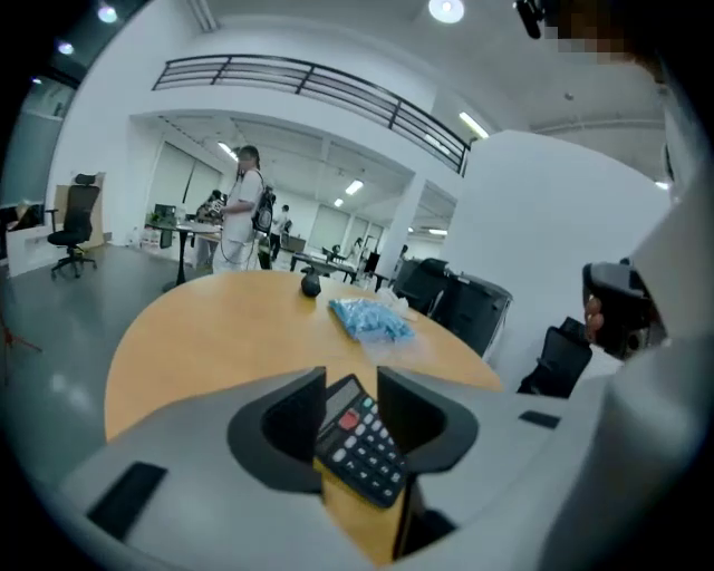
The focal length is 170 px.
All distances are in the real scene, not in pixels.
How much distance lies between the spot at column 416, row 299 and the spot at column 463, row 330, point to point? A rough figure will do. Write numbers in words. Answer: fifty-two centimetres
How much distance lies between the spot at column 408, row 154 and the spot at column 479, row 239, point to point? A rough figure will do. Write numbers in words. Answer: one hundred sixty-one centimetres
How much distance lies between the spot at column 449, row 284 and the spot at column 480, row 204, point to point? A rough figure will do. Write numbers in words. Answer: one hundred sixty-seven centimetres
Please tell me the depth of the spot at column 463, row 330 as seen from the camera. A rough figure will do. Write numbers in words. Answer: one hundred twenty-six centimetres
